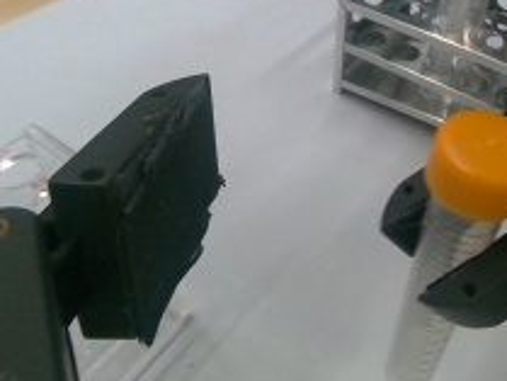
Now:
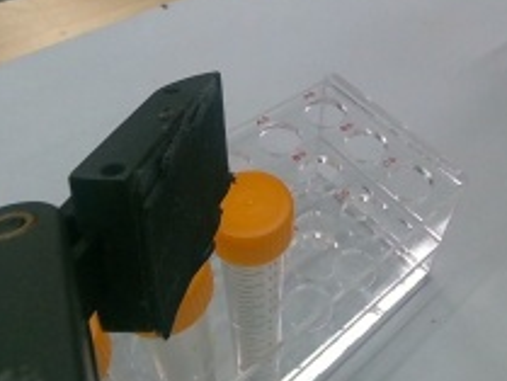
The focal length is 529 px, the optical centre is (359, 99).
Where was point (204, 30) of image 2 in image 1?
out of view
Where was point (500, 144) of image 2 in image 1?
[282, 156]
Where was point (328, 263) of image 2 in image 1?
out of view
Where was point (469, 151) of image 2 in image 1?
[248, 170]
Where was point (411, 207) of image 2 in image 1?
hidden
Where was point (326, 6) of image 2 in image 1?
[104, 39]
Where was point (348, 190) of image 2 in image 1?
hidden
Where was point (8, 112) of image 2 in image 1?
out of view
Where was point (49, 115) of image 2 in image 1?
out of view
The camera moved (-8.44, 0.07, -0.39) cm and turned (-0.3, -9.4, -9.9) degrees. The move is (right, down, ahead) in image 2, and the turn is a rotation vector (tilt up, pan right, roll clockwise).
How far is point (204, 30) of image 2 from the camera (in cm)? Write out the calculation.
In image 1: out of view, so can't triangulate
Depth by eye ≈ 37.0 cm
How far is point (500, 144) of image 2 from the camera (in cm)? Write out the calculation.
In image 1: (282, 156)
Lens distortion: small
Without the rotation = (282, 156) rotated by (0.3, 9.4, 9.9) degrees = (361, 146)
Parallax in x = 361 - 500 = -139 px
Pixels from centre = 361 - 359 = 2 px
Depth = (focal length × move right - pixels from centre × move ahead) / parallax = (529 × (-8.44) - 2 × (-0.39)) / (-139) = (-4464.76 - (-0.78)) / (-139) = -4463.98 / (-139) = 32.1 cm
